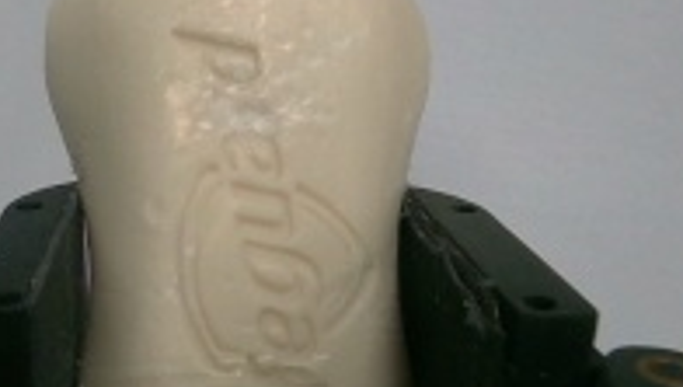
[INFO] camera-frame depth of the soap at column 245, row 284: 77 millimetres
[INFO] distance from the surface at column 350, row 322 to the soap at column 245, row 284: 12 millimetres
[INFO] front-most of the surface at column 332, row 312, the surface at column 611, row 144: the surface at column 332, row 312
